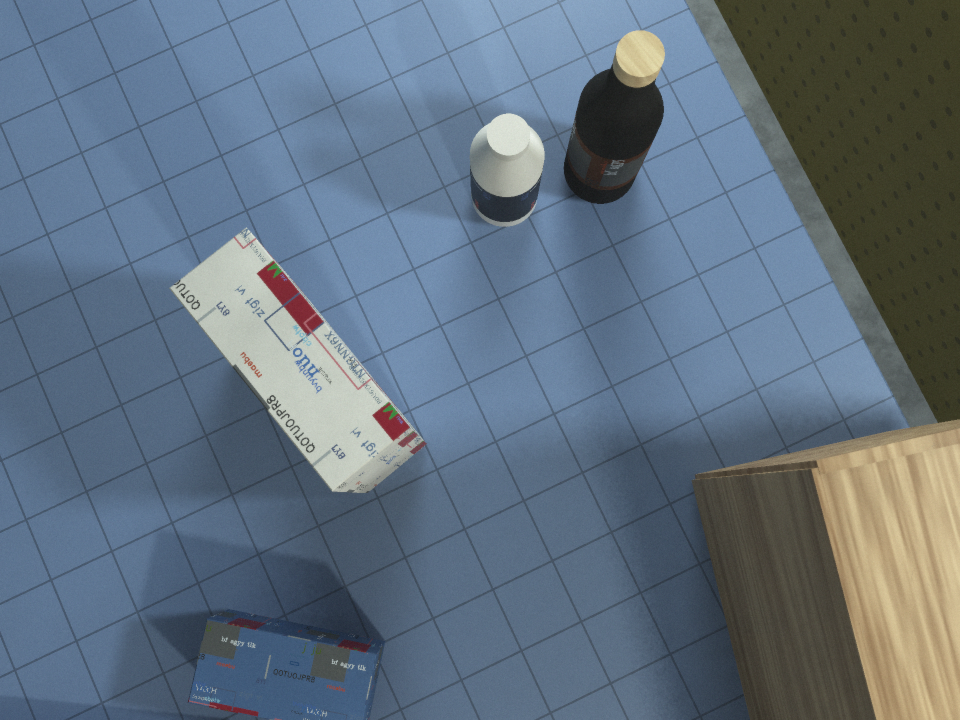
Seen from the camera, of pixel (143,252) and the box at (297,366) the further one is pixel (143,252).
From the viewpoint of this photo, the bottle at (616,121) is seventy-two centimetres away.
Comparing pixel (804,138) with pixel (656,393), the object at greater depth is pixel (804,138).
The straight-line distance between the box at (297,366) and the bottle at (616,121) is twenty-seven centimetres.
